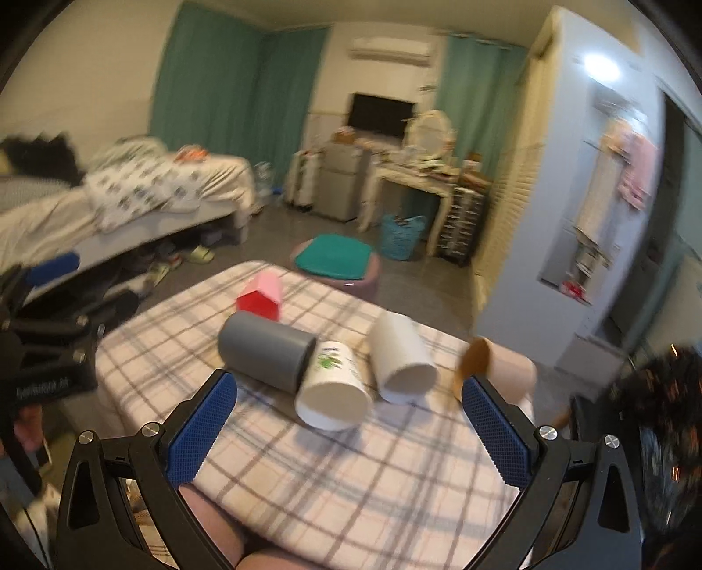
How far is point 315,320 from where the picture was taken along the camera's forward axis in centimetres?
41.8

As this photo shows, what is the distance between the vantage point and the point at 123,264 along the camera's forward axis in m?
1.198

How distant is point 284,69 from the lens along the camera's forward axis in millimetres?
2561

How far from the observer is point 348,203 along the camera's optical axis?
2651 mm

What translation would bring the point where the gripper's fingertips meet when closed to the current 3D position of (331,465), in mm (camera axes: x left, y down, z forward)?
(20, 127, 93)

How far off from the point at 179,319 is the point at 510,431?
412mm

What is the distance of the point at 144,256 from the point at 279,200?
6.978ft

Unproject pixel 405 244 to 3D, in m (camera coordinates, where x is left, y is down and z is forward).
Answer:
(-0.429, -0.392, 2.070)

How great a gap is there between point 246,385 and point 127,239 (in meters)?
1.211

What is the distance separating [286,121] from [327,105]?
2.039 feet

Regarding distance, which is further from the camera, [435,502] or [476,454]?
[476,454]

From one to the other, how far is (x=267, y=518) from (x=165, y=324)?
0.981 ft

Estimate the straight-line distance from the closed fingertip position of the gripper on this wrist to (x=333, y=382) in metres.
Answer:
0.111

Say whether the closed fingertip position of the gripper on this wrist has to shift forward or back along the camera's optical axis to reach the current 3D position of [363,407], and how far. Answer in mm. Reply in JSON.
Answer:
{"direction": "forward", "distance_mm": 117}

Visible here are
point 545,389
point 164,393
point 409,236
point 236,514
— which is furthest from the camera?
point 409,236

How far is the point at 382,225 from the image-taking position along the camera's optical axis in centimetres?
210.1

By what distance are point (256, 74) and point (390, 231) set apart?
119.79 inches

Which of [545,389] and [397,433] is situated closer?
[397,433]

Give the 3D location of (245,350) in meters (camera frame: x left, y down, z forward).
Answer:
(0.111, 0.059, 0.266)

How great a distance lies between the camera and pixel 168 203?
1.093 metres

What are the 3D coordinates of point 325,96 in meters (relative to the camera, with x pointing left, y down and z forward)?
(0.300, -2.331, 2.553)

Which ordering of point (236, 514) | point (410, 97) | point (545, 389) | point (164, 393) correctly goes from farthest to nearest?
point (410, 97) → point (545, 389) → point (164, 393) → point (236, 514)

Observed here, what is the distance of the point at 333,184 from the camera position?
2.602 metres

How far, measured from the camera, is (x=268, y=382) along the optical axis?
27.4 cm

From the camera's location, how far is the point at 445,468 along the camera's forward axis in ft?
0.763

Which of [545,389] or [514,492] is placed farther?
[545,389]

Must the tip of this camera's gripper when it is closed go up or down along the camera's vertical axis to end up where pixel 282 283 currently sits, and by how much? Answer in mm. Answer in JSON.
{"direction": "up", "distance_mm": 58}
